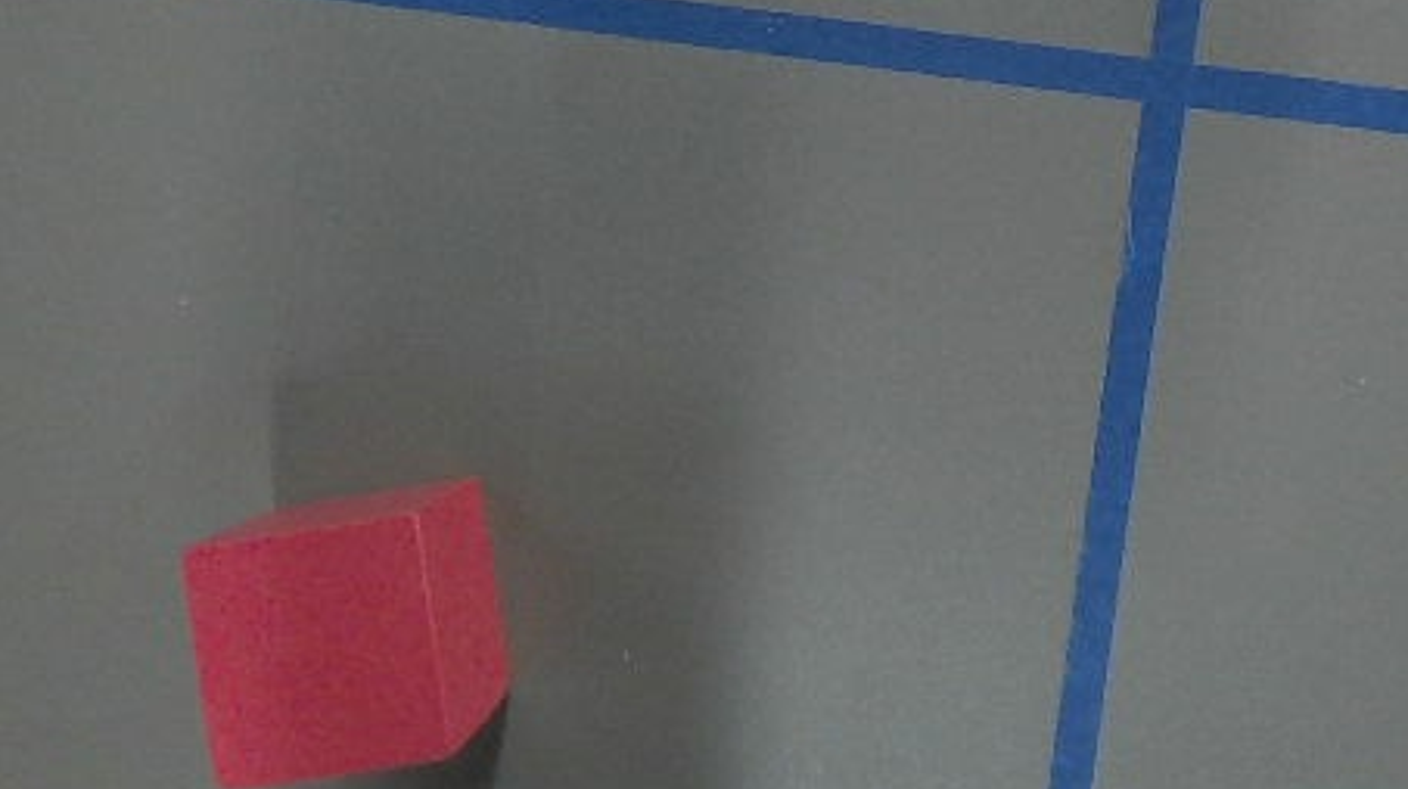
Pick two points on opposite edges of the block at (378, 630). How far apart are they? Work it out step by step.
True size ≈ 6.6 cm
Opposite edges: (198, 657), (499, 613)
Size in the image = √((499 - 198)² + (657 - 613)²) = 304 px
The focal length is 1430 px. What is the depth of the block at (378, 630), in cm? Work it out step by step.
Distance = focal length × true size / size in the image = 1430 × 6.6 / 304 = 31.0 cm
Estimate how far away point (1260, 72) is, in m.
0.33
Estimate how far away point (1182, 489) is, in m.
0.34
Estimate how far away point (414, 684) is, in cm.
29.2
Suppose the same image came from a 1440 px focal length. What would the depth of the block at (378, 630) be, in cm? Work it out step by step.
Distance = focal length × true size / size in the image = 1440 × 6.6 / 304 = 31.3 cm
